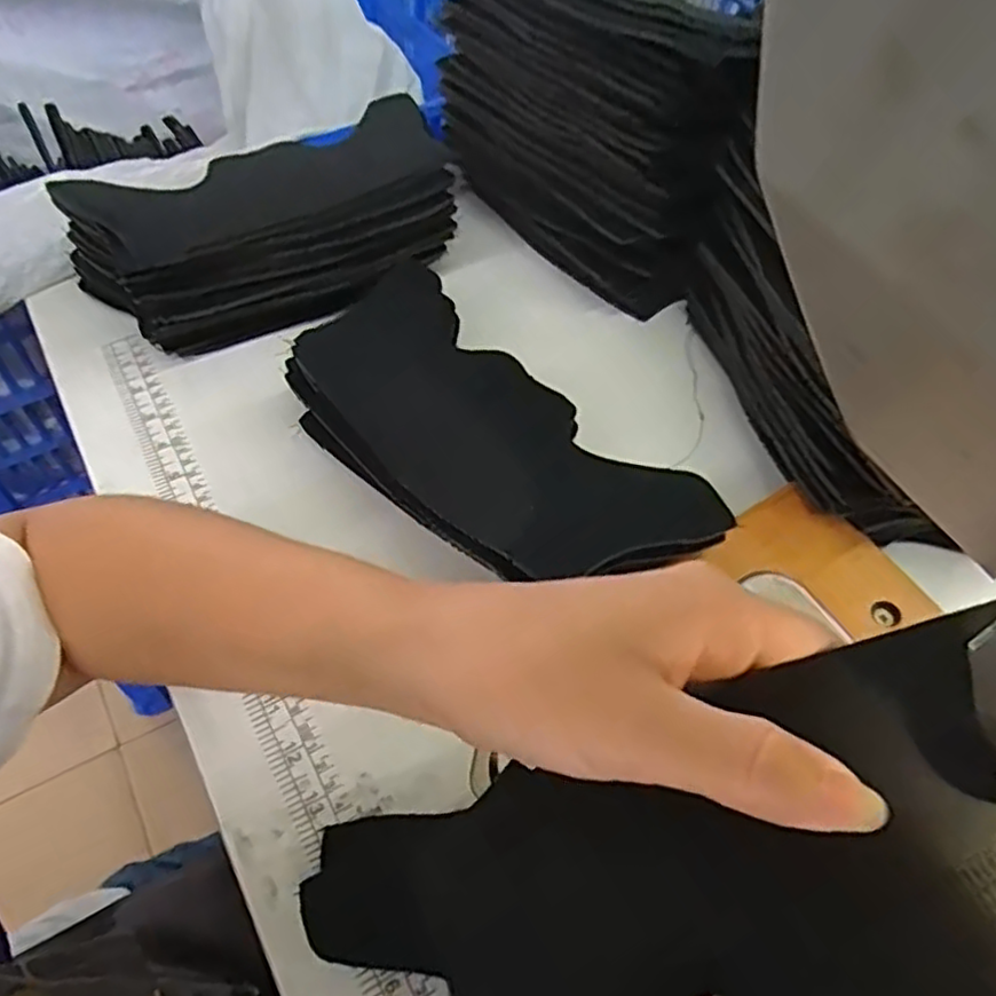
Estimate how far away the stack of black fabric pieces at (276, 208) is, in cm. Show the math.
Opposite edges: (79, 280), (452, 184)
True span ≈ 25.6 cm
Apparent span = √((452 - 79)² + (280 - 184)²) = 385 px
Focal length ≈ 750 px
Depth = focal length × true span / apparent span = 750 × 25.6 / 385 = 49.9 cm
